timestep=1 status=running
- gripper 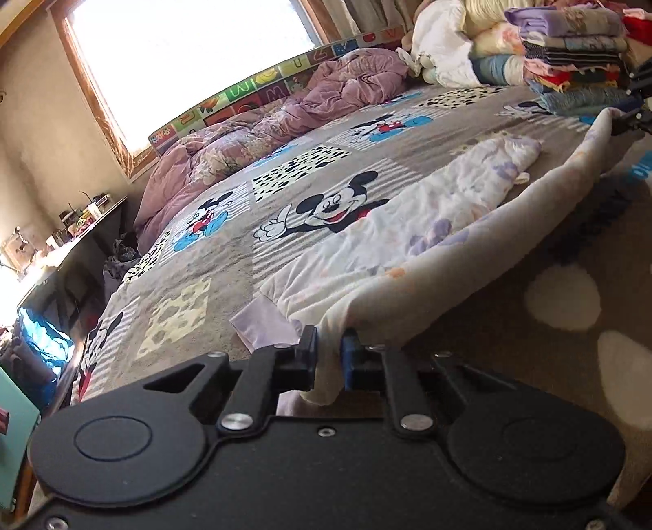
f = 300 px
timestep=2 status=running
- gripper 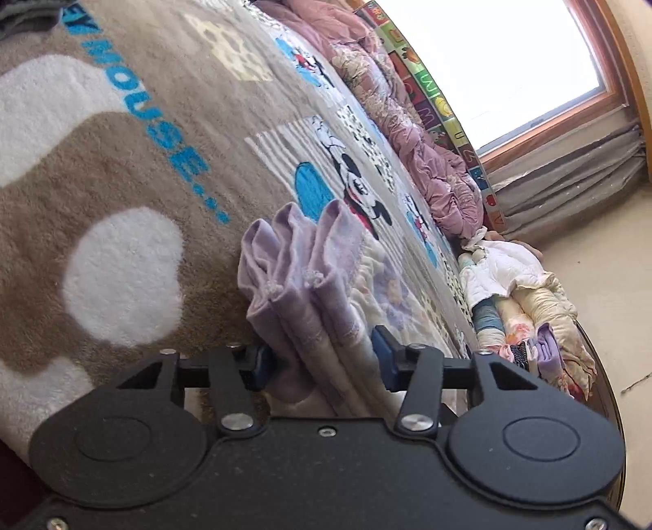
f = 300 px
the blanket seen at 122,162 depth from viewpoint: 5.4 inches.
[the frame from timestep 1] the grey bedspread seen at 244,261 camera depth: 18.5 inches.
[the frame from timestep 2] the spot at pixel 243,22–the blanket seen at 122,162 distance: 20.3 inches.
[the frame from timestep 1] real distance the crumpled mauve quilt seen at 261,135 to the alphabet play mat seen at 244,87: 17.3 inches.
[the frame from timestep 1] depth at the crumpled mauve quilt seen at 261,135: 52.4 inches.
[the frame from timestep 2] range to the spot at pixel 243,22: 17.4 inches.
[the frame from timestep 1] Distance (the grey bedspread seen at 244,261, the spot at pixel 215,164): 39.9 inches.
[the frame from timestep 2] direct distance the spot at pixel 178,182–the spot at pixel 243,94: 7.9 inches.
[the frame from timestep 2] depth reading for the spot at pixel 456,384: 3.6 inches.
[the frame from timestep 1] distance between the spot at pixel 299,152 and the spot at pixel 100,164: 54.7 inches.
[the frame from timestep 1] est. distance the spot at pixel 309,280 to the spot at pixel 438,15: 51.9 inches.
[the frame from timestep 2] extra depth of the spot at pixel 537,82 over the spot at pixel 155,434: 50.9 inches.
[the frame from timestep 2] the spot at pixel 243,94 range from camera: 12.2 inches.
